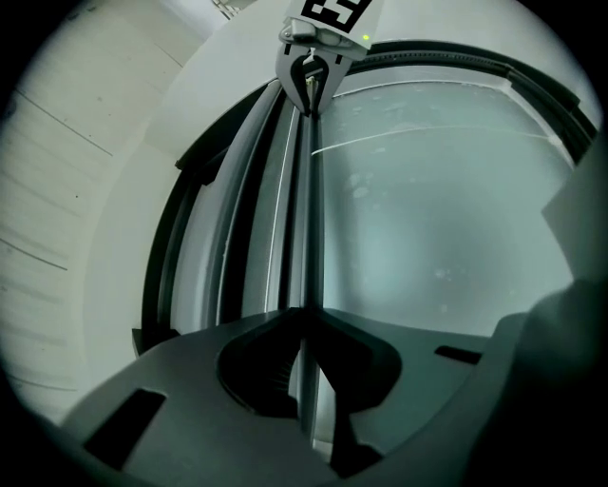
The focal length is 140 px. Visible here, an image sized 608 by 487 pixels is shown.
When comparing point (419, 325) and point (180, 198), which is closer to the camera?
point (419, 325)

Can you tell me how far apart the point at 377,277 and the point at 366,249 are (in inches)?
1.28

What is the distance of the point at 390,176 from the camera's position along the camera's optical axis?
0.16 meters

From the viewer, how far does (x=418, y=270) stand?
0.415 feet

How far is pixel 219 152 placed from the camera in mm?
552

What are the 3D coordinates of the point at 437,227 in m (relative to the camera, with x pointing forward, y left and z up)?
(0.134, -0.158, 0.017)

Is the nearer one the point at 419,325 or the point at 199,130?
the point at 419,325

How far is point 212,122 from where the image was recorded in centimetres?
43.5

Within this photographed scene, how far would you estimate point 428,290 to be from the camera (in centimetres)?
11.6

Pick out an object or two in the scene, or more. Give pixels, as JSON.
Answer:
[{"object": "bar", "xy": [307, 209]}]

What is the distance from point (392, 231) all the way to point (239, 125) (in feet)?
2.05

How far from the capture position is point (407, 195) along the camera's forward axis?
0.474 feet

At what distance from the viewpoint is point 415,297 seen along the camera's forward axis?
120 mm

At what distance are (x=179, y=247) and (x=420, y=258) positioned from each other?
2.742 ft

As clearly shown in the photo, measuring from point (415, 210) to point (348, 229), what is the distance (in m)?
0.09

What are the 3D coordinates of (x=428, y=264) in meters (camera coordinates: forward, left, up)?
(0.123, -0.132, -0.024)

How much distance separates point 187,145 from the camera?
1.704 ft
